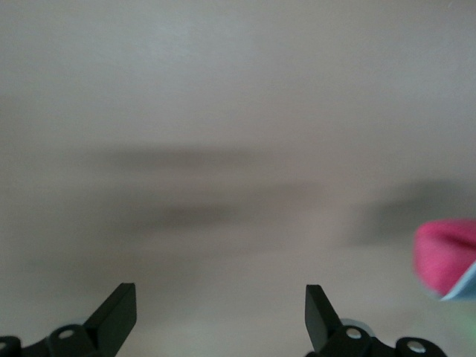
> In this wrist-cam shot, is the towel @ (446, 264) right of the fingers?
yep
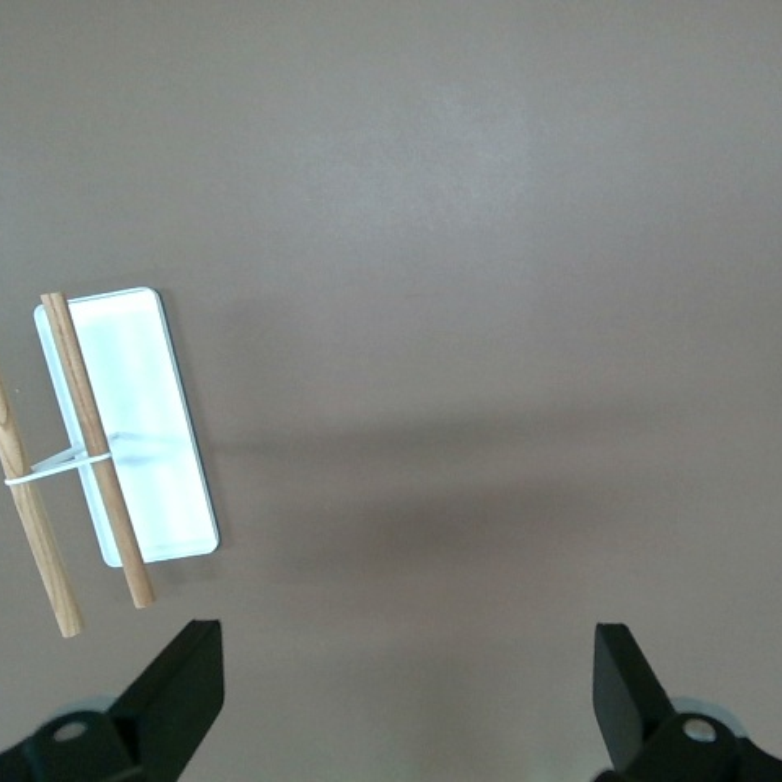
> In this wrist-cam shot, is the rack @ (96, 456) right of the fingers?
nope
